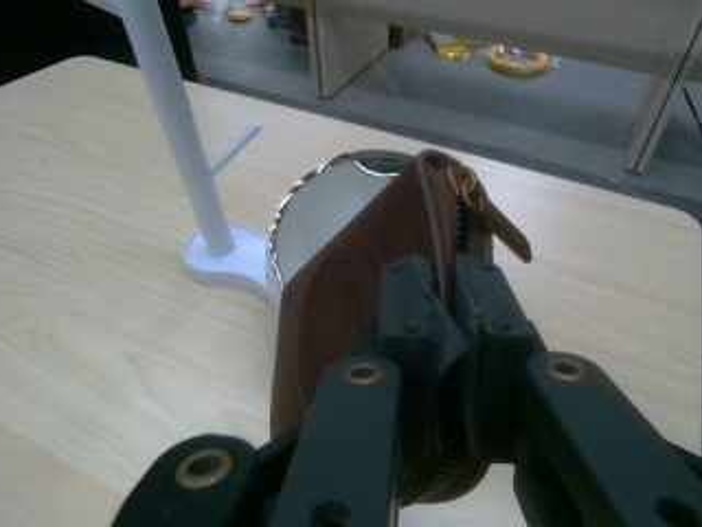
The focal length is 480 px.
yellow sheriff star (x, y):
Not in frame
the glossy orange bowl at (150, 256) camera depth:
No glossy orange bowl visible
